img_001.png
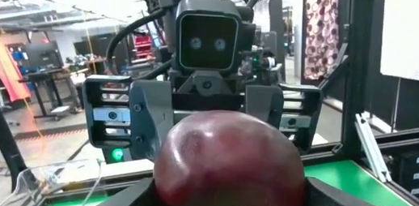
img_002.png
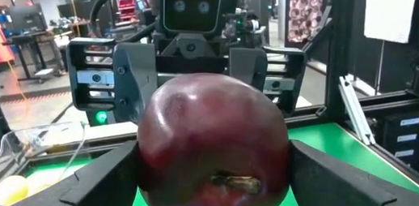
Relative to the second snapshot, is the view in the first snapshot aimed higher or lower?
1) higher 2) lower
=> 1
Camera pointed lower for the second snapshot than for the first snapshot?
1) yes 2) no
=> 1
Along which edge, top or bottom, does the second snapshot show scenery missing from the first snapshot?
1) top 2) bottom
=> 2
